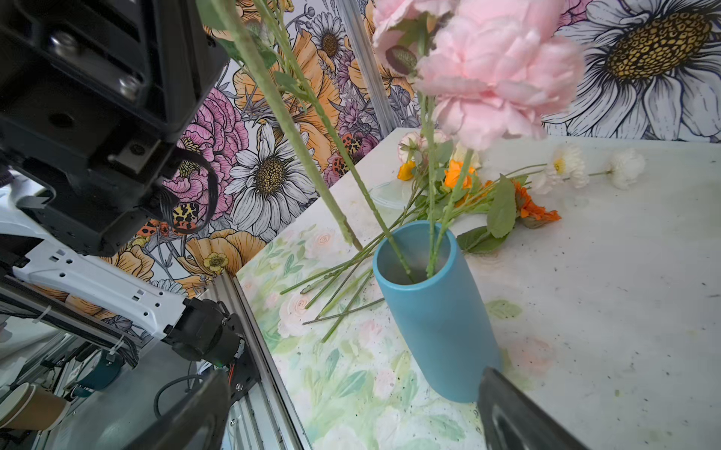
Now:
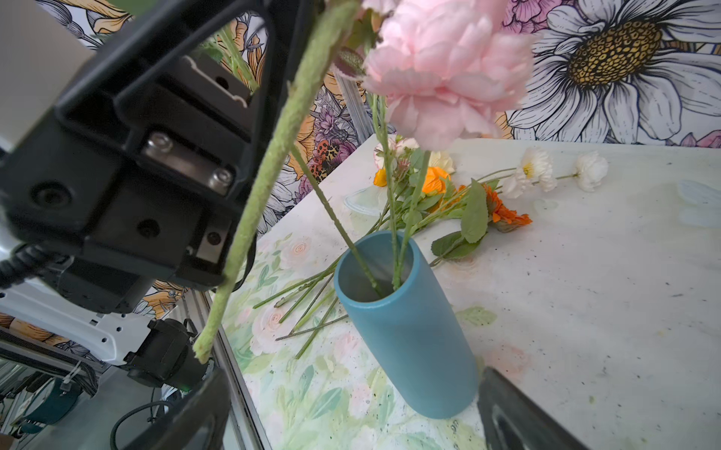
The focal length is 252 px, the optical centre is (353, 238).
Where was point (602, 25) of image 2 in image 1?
[646, 16]
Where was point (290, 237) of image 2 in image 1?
[314, 228]
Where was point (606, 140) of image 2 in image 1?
[644, 136]
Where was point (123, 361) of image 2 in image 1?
[163, 333]
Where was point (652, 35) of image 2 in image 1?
[700, 27]
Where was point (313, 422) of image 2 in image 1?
[339, 401]
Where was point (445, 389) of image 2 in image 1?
[471, 374]
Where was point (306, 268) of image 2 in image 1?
[330, 258]
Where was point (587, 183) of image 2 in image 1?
[621, 180]
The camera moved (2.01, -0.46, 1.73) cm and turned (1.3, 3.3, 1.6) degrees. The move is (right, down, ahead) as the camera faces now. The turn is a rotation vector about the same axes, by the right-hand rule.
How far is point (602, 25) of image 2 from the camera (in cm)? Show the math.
Match in image 1: (646, 16)
Lens distortion: small, but non-square pixels can throw off triangulation
Depth ≈ 37.9 cm
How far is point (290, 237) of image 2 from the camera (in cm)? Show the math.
Match in image 1: (314, 228)
Lens distortion: small
Corrected for the turn = (314, 228) rotated by (-1.3, -3.3, -1.6) degrees = (299, 235)
Disparity in x = 299 - 290 = 9 px, too small to triangulate
Depth ≈ 67.9 cm
